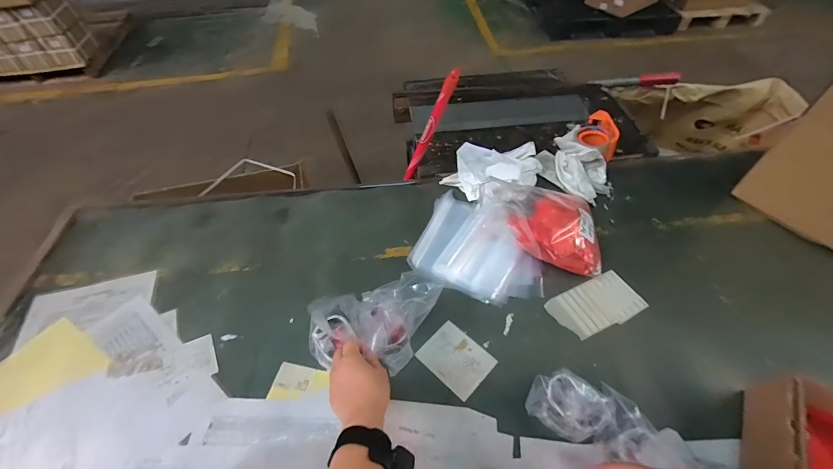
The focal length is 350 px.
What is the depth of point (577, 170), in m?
0.782
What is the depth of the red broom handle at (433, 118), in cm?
78.4
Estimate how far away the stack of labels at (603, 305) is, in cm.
61.8
